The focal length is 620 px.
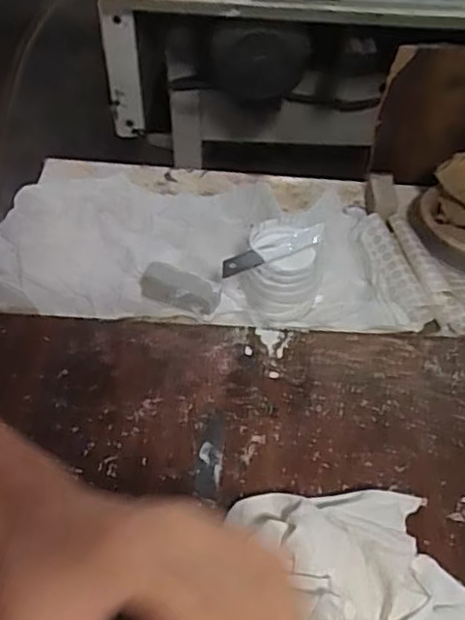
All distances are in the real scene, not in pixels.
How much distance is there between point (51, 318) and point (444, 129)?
1.627 feet

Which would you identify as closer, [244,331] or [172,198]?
[244,331]

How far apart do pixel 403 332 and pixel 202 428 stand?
0.21 metres

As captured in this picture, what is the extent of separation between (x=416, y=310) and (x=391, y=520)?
0.22m

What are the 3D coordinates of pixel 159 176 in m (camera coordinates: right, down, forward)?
(-0.086, -0.158, 0.753)

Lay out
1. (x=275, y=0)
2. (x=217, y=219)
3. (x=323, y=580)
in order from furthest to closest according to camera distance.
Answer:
(x=275, y=0) → (x=217, y=219) → (x=323, y=580)

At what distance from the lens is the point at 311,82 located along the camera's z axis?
1.88 metres

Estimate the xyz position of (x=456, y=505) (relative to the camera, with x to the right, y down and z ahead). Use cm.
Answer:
(16.8, 14.7, 45.2)

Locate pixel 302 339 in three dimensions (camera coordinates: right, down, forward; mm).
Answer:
(62, 27, 550)

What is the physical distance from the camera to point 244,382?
20.58 inches

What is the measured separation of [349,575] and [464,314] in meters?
0.29

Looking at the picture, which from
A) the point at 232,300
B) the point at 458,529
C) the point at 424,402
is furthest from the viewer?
the point at 232,300

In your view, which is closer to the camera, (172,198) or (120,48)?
(172,198)

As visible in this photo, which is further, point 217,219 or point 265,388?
point 217,219

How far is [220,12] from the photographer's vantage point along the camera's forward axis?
1168 millimetres

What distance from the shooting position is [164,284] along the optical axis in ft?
1.88

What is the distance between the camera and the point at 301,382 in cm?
52.0

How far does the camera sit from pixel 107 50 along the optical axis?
4.094 ft

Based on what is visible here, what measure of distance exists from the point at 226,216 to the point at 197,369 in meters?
0.23

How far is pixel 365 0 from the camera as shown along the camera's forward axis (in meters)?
1.19

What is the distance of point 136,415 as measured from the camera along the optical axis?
0.50m

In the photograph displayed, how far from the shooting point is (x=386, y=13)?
3.871 feet

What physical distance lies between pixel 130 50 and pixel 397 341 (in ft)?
2.98
